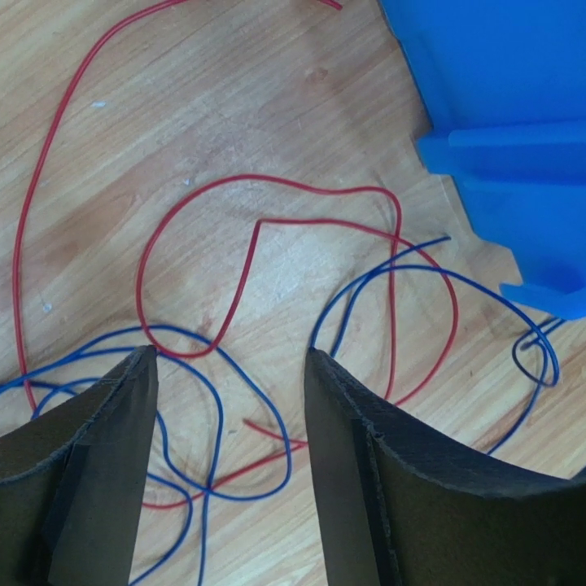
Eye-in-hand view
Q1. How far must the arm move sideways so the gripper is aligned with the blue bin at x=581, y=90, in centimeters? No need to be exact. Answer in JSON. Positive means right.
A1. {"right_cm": 9}

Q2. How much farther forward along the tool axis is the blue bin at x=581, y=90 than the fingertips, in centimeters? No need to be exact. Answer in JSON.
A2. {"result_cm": 5}

